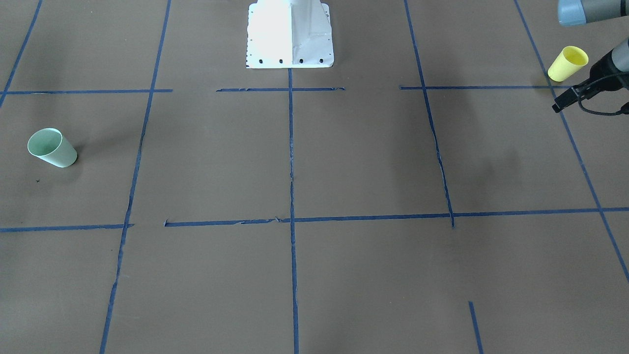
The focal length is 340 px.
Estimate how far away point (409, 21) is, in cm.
112.9
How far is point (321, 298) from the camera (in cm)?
76.0
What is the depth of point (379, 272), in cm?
78.9
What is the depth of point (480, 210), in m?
0.869
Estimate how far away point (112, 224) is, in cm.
81.3
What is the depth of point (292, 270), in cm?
78.2
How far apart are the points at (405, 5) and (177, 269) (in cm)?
108.8
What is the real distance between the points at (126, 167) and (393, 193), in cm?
69.3
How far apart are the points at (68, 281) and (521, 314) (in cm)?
101.8
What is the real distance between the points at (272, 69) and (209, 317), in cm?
70.2
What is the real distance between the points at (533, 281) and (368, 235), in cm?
39.9
